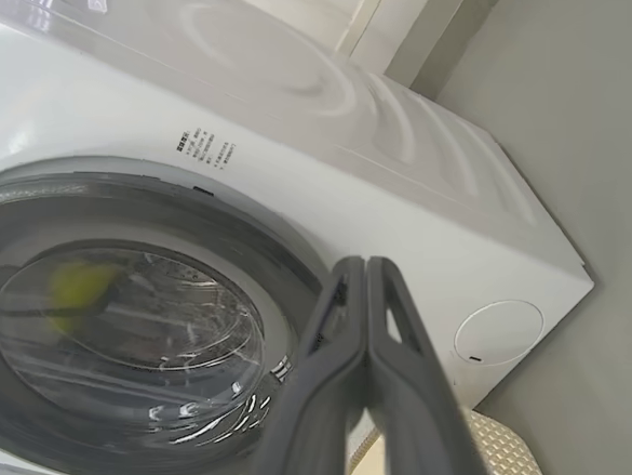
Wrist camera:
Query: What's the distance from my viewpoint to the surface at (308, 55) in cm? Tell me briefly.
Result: The camera is separated from the surface at (308, 55) by 64.1 cm.
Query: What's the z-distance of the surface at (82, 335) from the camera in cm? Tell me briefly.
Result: From where the picture was taken, the surface at (82, 335) is about 62.6 cm away.
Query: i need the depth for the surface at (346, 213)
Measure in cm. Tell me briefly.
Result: The surface at (346, 213) lies at roughly 48.5 cm from the camera.
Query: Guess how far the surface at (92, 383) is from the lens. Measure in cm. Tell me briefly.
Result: From the lens, the surface at (92, 383) is about 66.0 cm away.
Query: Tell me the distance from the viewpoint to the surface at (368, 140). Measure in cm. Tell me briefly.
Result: Looking through the camera, the surface at (368, 140) is about 53.6 cm away.
